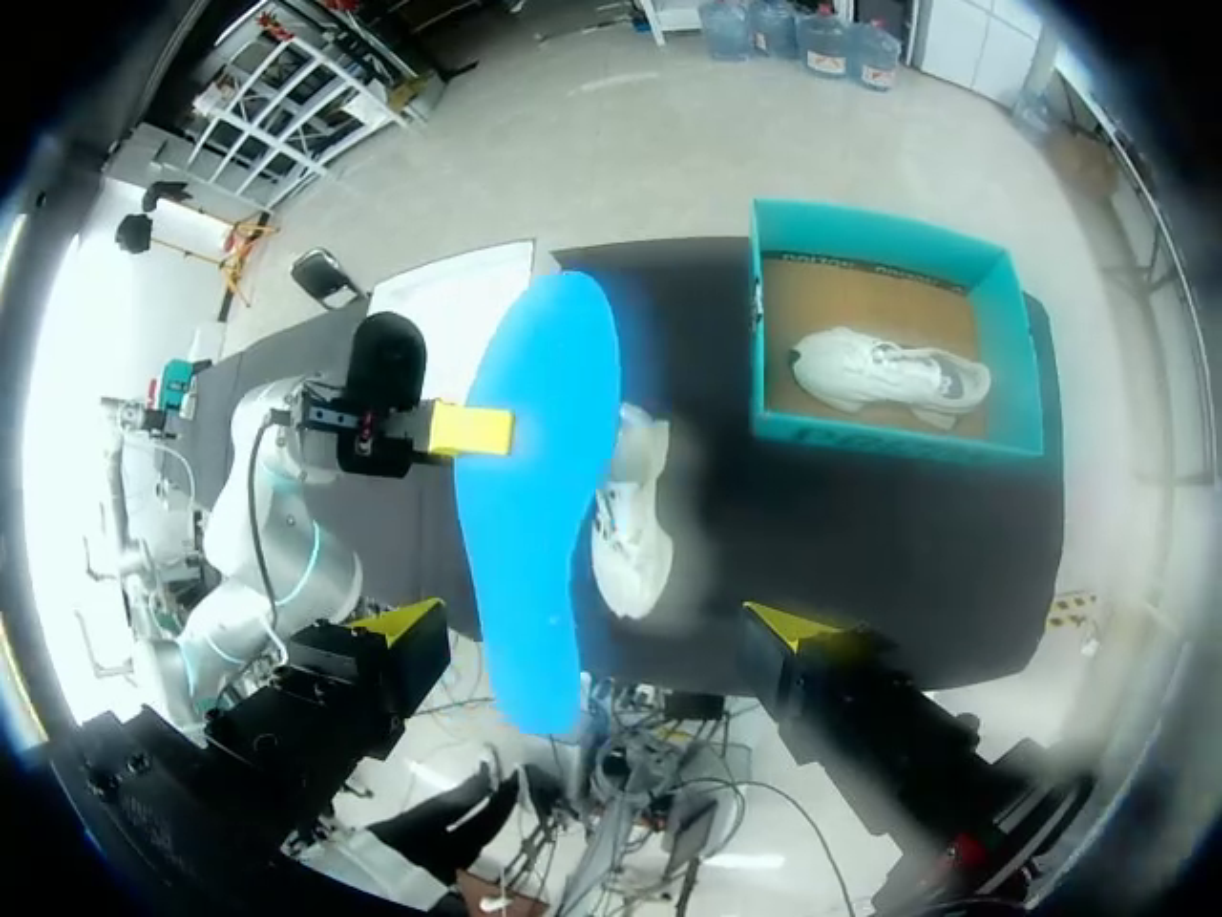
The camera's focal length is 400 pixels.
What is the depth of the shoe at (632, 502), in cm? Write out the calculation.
Actual size ≈ 28.2 cm
Opposite edges: (632, 405), (632, 618)
Size in pixels = 618 − 405 = 213 px
Distance from the camera = focal length × actual size ÷ size in pixels = 400 × 28.2 ÷ 213 = 53.0 cm
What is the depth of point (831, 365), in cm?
43.2
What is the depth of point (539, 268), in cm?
56.7
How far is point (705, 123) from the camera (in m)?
1.372
